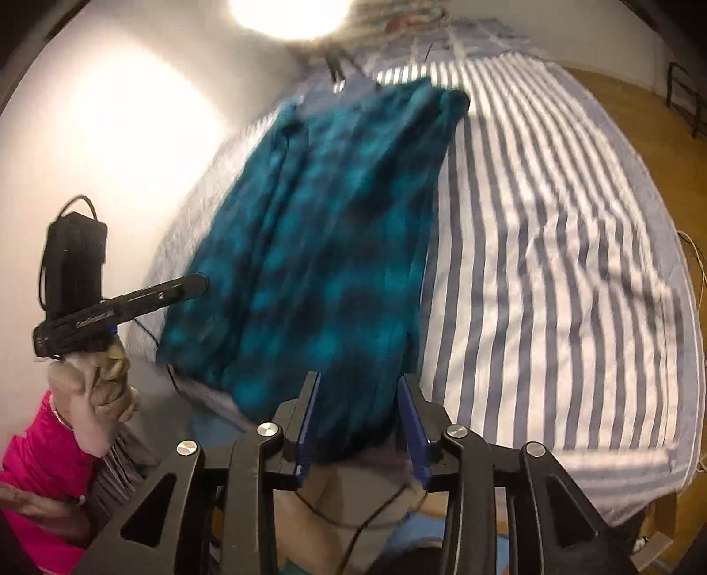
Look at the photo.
Question: Where along the depth axis is the surface at (333, 187), counting from the camera? Roughly is fine.
Answer: approximately 31 centimetres

Question: Find any garment. Give the pixel, then the depth in cm.
Answer: (317, 247), 26 centimetres

